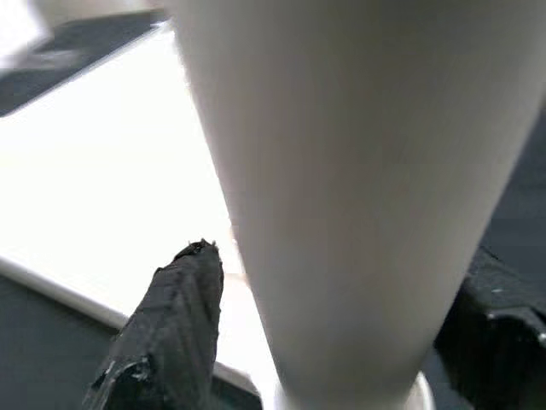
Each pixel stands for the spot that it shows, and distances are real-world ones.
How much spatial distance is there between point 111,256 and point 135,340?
0.14 m

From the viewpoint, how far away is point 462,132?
0.131ft

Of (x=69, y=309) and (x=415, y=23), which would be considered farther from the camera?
(x=69, y=309)

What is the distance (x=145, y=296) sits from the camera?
0.07 metres

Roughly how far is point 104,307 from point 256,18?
173mm

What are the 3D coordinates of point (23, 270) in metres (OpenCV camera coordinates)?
(-0.134, 0.037, 0.184)

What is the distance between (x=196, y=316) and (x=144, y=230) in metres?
0.14

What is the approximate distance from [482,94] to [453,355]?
0.170 ft

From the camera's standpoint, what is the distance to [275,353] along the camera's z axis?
7.2cm

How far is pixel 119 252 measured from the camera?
0.19m

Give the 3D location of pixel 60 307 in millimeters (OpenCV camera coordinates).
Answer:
(-106, 53, 171)

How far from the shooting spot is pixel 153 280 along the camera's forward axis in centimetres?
7.5

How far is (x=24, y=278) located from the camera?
0.18 metres

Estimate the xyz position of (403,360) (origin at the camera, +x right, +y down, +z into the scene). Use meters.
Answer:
(0.024, 0.030, 0.065)

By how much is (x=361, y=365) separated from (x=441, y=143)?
0.04 m

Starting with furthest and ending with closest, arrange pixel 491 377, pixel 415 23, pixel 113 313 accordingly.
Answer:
pixel 113 313 > pixel 491 377 > pixel 415 23

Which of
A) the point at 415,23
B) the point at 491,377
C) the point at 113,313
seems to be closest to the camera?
the point at 415,23

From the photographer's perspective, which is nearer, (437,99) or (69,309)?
(437,99)

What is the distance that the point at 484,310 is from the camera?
0.190 ft

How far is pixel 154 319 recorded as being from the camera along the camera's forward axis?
0.208 ft

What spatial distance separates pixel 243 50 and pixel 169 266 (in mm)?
57

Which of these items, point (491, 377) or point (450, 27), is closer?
point (450, 27)

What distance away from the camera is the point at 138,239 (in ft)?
0.65
